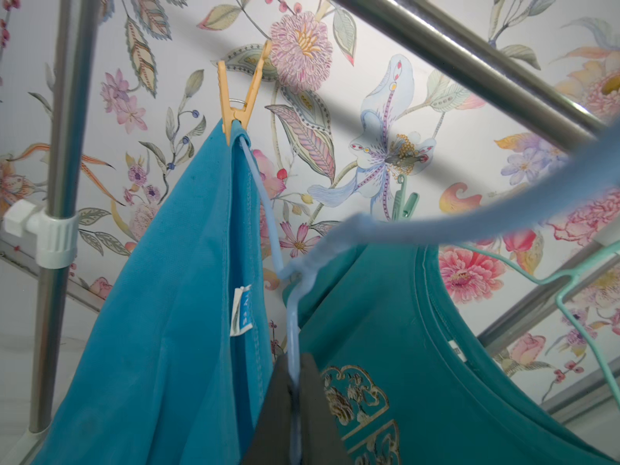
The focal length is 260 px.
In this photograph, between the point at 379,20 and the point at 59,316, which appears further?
the point at 59,316

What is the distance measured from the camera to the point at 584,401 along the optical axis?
1.746ft

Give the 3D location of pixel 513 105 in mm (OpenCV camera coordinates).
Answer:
(124, -73, 165)

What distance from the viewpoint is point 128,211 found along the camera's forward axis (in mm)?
501

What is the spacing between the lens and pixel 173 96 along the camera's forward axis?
0.40 m

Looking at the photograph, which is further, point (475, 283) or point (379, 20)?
point (475, 283)

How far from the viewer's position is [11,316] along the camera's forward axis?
18.05 inches

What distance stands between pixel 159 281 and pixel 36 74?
0.48 meters

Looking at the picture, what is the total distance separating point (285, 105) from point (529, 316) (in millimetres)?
372

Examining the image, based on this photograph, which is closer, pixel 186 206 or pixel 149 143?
pixel 186 206

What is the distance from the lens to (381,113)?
0.39 metres

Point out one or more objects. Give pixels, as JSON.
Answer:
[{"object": "yellow clothespin", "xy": [238, 101]}, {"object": "light blue wire hanger", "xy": [295, 322]}]

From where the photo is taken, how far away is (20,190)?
0.50m

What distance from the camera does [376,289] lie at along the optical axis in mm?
347

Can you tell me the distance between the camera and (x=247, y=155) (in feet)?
0.55

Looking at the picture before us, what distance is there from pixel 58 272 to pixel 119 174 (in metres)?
0.31

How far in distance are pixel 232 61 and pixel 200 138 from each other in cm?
12.6

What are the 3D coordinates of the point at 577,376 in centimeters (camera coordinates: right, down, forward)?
(50.7, 25.5, 54.1)
